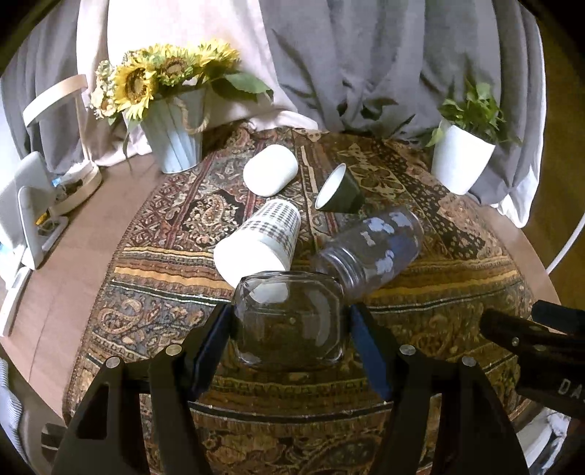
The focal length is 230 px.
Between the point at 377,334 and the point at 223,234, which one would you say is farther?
the point at 223,234

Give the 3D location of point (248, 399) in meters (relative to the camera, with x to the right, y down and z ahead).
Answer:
(-0.034, 0.123, 0.151)

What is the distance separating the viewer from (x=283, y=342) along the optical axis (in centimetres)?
9.8

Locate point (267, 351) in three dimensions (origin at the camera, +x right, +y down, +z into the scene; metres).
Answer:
(-0.011, 0.048, 0.097)

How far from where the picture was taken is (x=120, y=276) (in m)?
0.222

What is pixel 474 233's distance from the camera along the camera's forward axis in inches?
12.10

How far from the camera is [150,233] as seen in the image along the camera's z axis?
0.898 feet

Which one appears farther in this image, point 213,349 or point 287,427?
point 287,427

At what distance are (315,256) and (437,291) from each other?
0.542 ft

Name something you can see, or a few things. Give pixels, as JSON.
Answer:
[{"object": "clear glass cup", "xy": [289, 322]}]

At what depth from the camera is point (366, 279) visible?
18.0 cm

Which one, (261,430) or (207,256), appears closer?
(261,430)

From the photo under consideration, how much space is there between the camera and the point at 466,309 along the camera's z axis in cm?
20.7

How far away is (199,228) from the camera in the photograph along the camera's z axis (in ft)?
0.932

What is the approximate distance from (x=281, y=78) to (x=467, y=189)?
0.522 metres

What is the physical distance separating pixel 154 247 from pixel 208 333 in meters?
0.229

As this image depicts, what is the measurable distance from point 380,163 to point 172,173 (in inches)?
17.58

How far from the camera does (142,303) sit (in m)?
0.202
